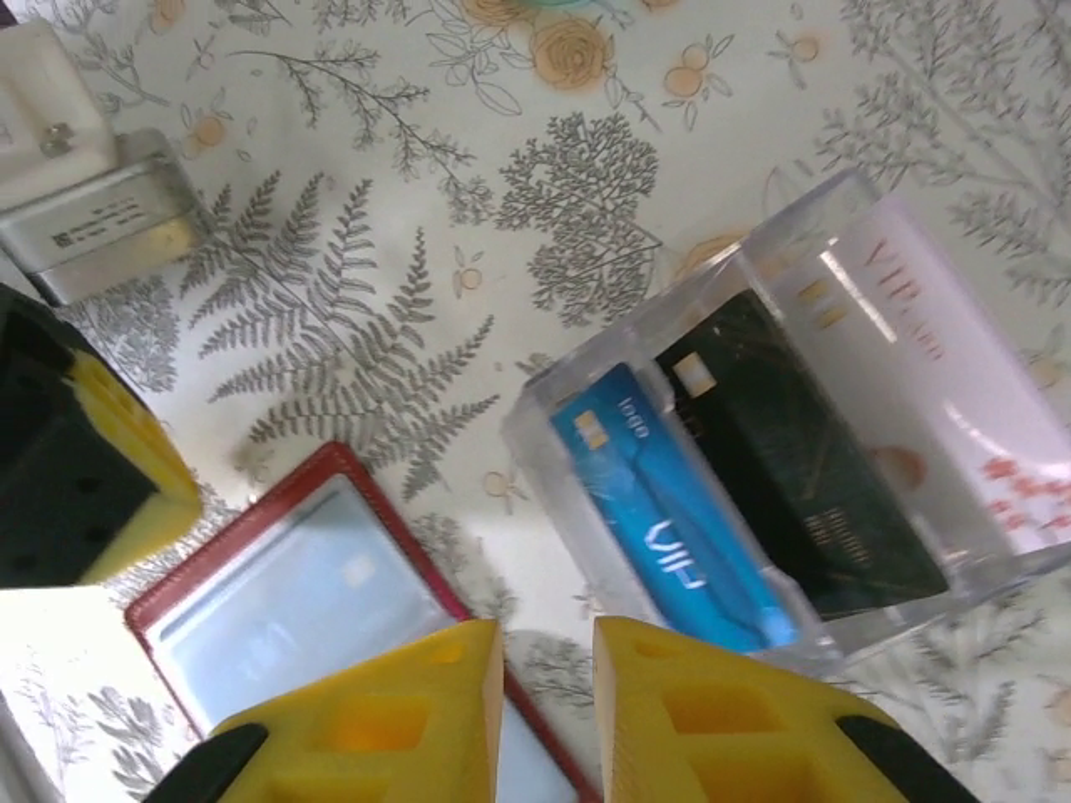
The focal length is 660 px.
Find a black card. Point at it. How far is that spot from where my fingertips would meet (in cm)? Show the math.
Where the fingertips would meet: at (548, 649), depth ≈ 9.3 cm
Black card: at (809, 492), depth ≈ 16.6 cm
Forward = object depth − fingertip depth = 16.6 − 9.3 = 7.3 cm
Right of the fingertips ≈ 6.7 cm
Down from the fingertips ≈ -1.2 cm
Distance = √(forward² + right² + down²) = √(7.3² + 6.7² + (-1.2)²) = 10.0 cm
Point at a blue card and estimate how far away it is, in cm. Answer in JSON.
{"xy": [675, 534], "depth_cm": 18.2}
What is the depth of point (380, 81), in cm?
24.8
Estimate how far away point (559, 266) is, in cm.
23.0
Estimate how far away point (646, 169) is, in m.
0.23
